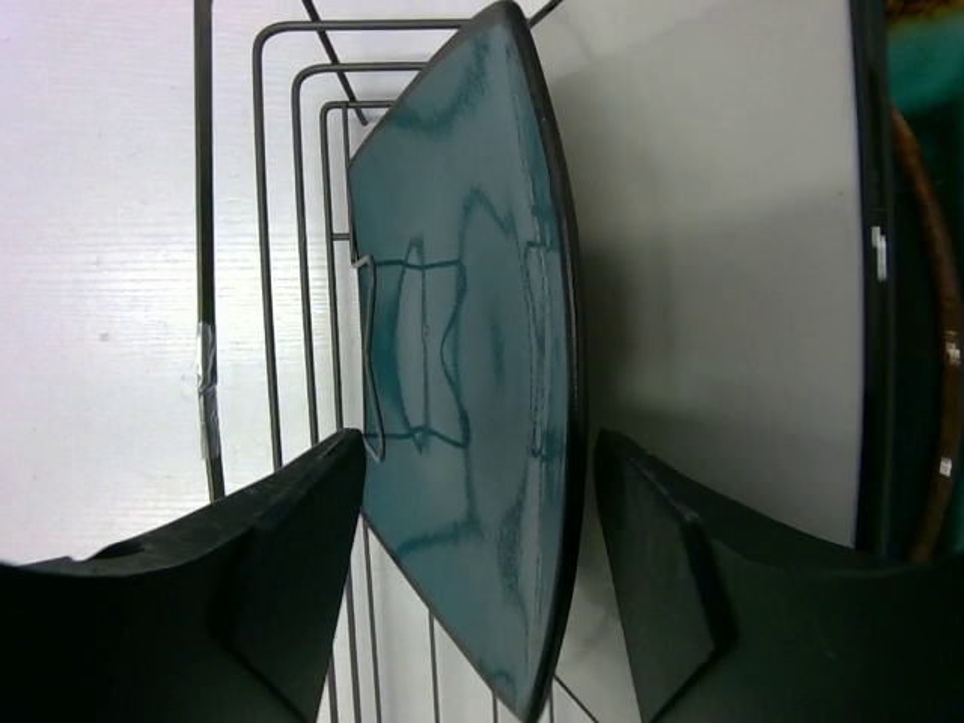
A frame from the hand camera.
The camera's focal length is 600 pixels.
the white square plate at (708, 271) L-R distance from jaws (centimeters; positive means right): 4.8
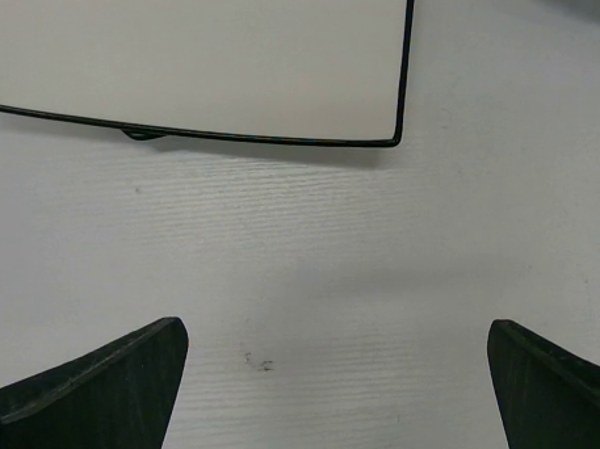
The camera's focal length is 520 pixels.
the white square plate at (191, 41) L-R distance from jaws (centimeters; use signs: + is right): -7.4
